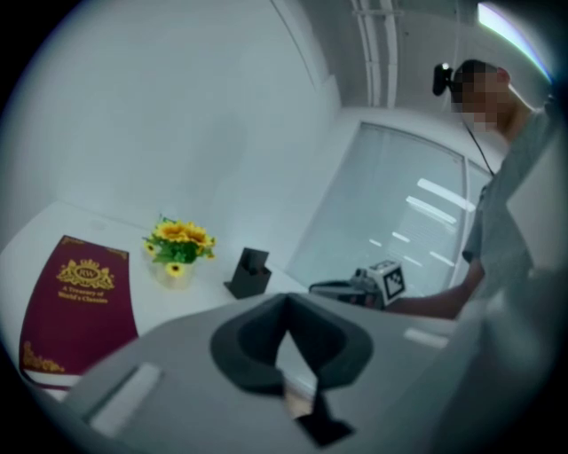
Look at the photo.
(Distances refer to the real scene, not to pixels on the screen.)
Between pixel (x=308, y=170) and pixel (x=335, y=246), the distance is 27.5 inches.
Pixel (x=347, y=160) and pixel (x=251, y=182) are 32.6 inches apart.
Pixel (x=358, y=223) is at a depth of 34.3 inches.
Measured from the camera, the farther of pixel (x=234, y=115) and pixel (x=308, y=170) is pixel (x=308, y=170).
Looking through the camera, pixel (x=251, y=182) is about 29.8 inches away.
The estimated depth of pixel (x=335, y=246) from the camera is 35.5 inches.
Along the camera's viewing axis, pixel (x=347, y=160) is 39.9 inches out.
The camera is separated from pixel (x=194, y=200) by 21.5 inches.
